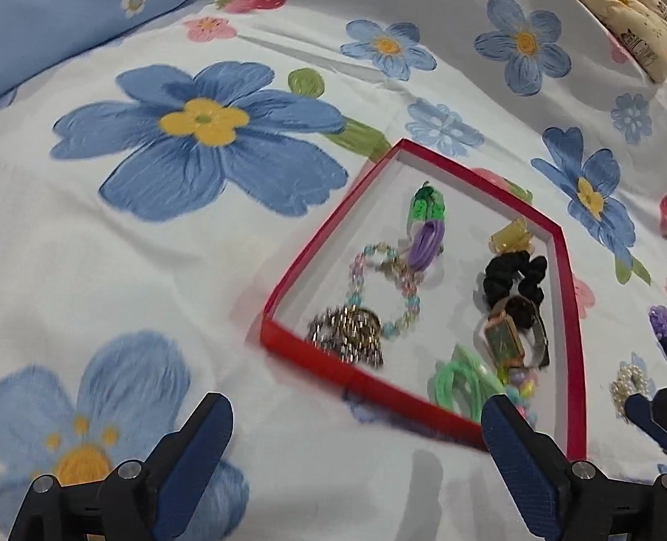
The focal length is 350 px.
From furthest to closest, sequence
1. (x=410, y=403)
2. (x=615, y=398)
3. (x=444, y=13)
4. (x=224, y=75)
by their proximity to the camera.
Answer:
(x=444, y=13)
(x=224, y=75)
(x=615, y=398)
(x=410, y=403)

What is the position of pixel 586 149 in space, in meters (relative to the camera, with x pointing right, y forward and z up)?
(0.457, 0.491, 0.240)

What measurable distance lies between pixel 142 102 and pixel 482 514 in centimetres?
40.8

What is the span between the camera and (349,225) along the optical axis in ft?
0.866

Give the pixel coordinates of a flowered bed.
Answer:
(91, 283)

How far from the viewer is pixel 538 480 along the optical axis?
0.202 feet

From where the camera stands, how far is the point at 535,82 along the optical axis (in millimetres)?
447

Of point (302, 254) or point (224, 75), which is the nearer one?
point (302, 254)

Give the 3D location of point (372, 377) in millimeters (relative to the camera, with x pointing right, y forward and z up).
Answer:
(18, 163, -52)

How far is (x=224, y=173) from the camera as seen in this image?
0.840 ft

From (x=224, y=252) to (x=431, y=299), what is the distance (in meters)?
0.148

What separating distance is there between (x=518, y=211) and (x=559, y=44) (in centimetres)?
36.2

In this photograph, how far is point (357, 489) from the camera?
105mm

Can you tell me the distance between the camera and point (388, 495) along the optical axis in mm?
106

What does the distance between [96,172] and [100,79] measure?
6.83 inches

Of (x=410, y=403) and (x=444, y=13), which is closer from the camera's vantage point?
(x=410, y=403)

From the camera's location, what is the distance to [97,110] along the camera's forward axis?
0.253 meters

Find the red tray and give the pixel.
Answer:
(570,293)

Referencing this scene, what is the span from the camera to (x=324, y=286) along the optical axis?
22.2cm
